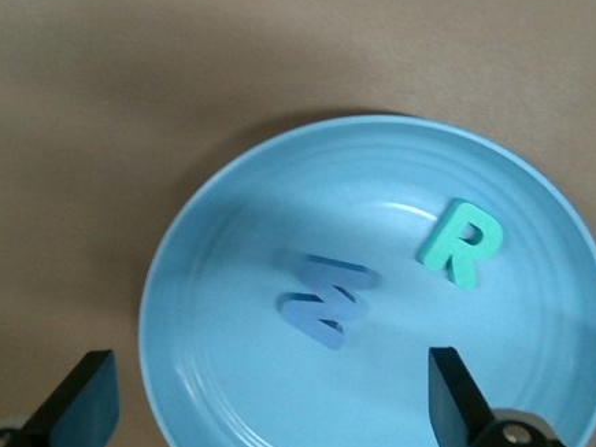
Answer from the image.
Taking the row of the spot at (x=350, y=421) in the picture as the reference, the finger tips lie above it.
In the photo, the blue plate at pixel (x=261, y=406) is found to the left of the gripper.
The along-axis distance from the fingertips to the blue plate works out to 7.3 centimeters.
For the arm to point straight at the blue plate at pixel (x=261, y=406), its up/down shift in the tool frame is 6.2 centimeters down.
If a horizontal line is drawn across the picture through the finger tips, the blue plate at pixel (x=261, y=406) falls below it.
